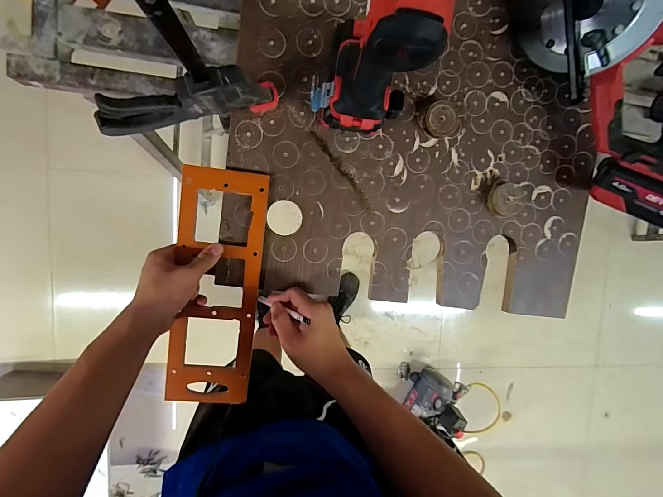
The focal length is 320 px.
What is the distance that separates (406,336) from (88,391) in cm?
133.0

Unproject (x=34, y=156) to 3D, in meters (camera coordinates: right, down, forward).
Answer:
(-1.477, -0.458, 1.609)

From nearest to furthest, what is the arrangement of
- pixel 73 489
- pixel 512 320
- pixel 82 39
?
pixel 73 489 → pixel 82 39 → pixel 512 320

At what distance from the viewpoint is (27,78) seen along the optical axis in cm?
41.2

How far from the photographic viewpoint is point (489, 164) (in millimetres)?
474

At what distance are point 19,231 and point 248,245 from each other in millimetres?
1993

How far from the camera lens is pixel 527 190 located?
0.488 m

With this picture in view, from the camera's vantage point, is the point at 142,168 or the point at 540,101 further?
the point at 142,168

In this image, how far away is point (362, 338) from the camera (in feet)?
4.613

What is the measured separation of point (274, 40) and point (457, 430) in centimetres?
128.9

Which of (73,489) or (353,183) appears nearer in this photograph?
(73,489)

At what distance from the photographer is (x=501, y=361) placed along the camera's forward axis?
159.9 centimetres

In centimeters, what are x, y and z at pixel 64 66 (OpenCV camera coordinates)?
(-33.7, -22.9, 40.9)

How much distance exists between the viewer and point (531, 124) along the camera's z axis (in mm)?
475

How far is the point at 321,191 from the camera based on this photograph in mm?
448

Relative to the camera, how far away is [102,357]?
0.323m

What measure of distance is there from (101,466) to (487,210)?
4.803ft

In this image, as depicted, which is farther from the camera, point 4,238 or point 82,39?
point 4,238

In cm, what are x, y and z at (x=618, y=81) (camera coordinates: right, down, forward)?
(35.3, -20.6, 39.8)

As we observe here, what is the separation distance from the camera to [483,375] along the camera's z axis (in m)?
1.526

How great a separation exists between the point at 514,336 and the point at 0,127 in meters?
2.576

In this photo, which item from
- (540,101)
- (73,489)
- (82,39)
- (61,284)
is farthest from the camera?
(61,284)

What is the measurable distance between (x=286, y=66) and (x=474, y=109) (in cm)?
26.9
